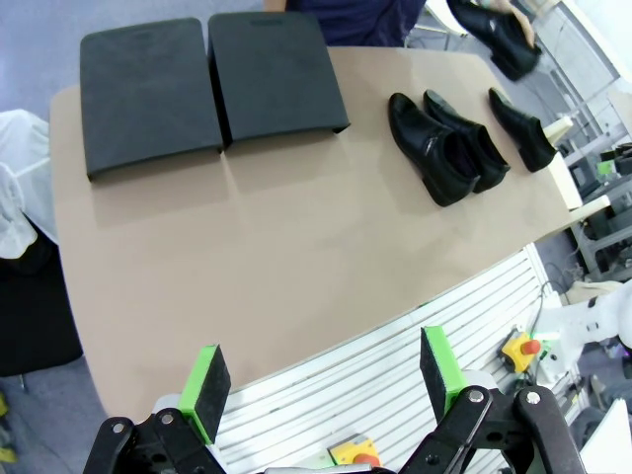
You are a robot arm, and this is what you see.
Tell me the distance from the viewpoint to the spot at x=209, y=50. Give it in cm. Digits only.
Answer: 53.6
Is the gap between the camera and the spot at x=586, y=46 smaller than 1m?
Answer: No
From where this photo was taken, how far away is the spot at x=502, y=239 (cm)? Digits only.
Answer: 73.5
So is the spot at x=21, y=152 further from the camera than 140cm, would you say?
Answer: No
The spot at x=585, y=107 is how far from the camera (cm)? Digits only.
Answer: 241.6
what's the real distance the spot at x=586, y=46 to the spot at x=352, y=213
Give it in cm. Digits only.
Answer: 322.9
